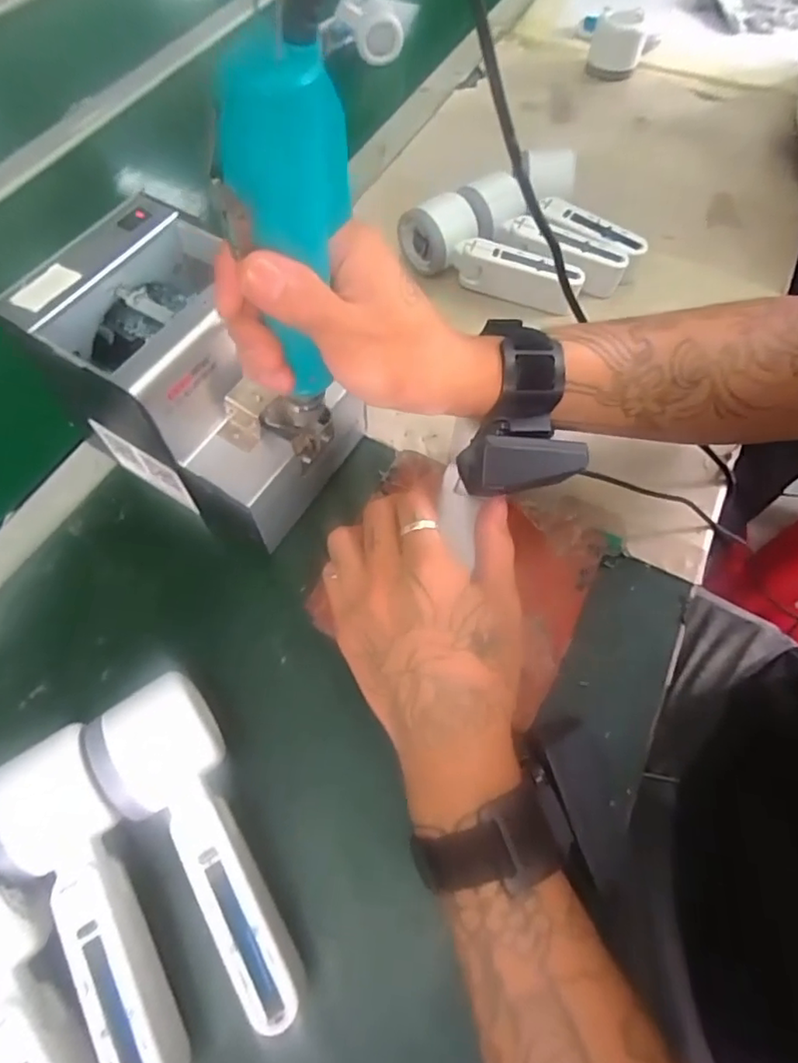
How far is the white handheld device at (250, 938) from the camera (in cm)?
30.9
